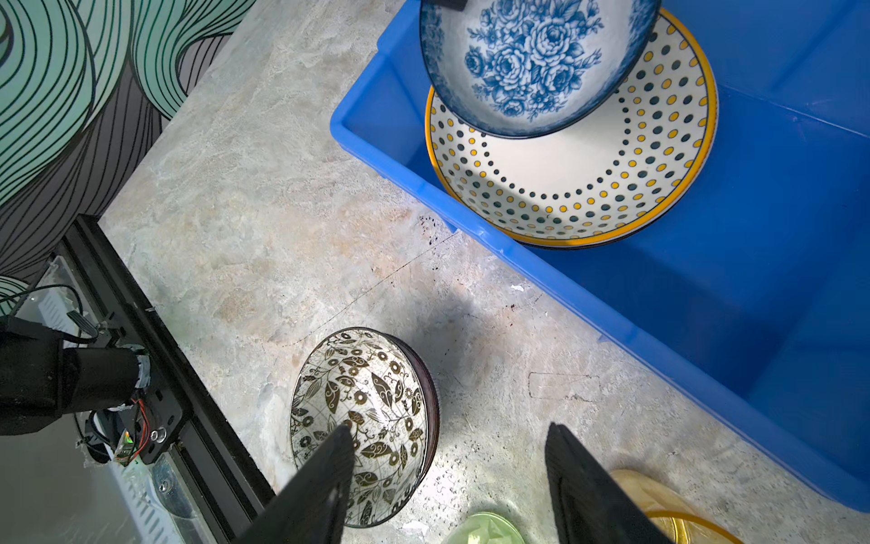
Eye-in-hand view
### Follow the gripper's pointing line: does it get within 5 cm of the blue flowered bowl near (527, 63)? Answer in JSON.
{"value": false}

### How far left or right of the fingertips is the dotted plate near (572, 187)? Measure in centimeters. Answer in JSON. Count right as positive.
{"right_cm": 10.1}

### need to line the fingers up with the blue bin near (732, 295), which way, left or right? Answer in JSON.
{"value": "right"}

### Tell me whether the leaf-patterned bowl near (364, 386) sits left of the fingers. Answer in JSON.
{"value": true}

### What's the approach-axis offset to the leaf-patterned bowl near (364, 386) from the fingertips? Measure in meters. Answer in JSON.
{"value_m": 0.130}

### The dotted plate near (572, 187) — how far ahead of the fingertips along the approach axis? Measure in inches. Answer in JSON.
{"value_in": 7.1}

